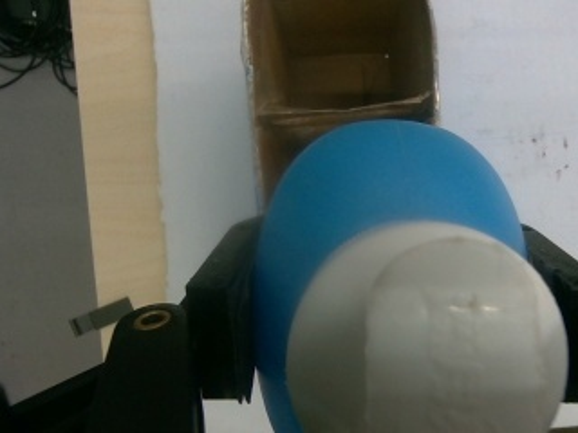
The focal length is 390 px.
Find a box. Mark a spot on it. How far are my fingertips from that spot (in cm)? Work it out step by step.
Where the fingertips would meet: at (373, 242), depth ≈ 11.4 cm
Box: at (340, 53), depth ≈ 37.7 cm
Forward = object depth - fingertip depth = 37.7 - 11.4 = 26.3 cm
Right of the fingertips ≈ -0.9 cm
Down from the fingertips ≈ -16.5 cm
Straight-line distance = √(forward² + right² + down²) = √(26.3² + (-0.9)² + (-16.5)²) = 31.1 cm
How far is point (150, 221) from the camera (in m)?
0.41
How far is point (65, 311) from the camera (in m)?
1.08
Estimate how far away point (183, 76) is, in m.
0.39
